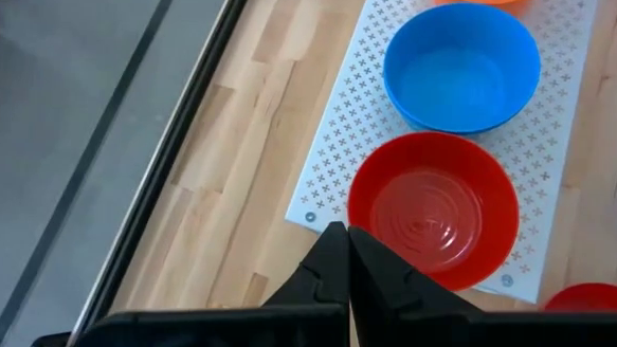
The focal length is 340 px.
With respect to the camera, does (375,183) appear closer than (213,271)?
Yes

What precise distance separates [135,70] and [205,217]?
1584mm

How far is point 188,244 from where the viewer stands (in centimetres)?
48.3

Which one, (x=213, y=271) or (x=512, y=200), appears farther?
(x=213, y=271)

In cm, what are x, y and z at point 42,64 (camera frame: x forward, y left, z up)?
(193.2, 146.5, 60.4)

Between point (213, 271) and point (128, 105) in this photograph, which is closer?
point (213, 271)

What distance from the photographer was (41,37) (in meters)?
2.00

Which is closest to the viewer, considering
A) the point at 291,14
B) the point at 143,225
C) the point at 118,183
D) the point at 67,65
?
the point at 143,225

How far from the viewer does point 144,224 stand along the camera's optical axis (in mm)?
507

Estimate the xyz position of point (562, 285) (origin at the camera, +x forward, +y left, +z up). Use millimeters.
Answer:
(365, -282, -124)

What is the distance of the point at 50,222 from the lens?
5.249 ft

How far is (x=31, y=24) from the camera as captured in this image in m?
2.05

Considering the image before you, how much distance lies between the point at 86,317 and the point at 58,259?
1.33 metres

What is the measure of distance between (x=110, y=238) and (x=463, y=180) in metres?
1.60

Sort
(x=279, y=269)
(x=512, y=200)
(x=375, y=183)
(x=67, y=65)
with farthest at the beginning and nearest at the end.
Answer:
1. (x=67, y=65)
2. (x=279, y=269)
3. (x=375, y=183)
4. (x=512, y=200)

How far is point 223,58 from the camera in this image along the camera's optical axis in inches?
22.21

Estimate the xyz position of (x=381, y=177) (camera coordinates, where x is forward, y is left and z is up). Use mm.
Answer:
(279, -60, -3)

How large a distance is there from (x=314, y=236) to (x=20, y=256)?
69.54 inches

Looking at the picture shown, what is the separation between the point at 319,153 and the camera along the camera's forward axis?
0.33 metres

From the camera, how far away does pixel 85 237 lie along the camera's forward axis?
1532mm

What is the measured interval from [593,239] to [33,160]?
7.159 feet

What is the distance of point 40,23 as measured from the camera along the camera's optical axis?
2035 millimetres

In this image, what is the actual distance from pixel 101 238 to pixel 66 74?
971mm
